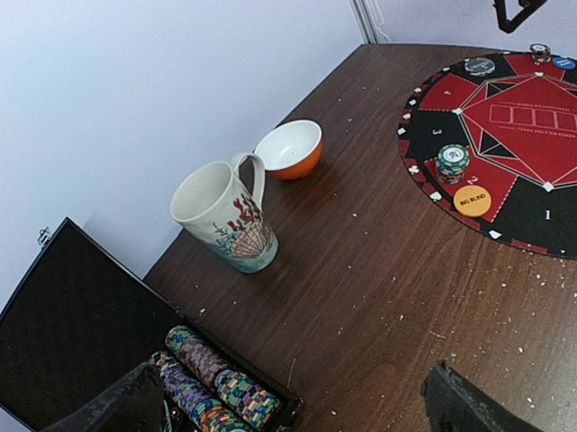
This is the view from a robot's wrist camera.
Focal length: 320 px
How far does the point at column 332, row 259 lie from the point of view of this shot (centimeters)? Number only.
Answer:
39.9
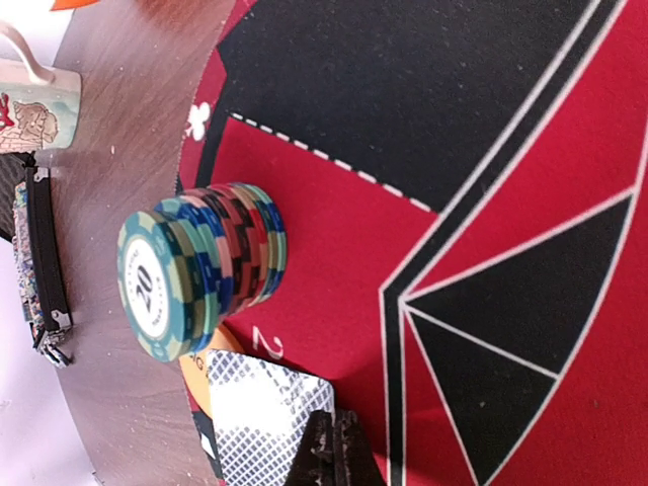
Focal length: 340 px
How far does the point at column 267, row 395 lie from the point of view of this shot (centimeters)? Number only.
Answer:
10.6
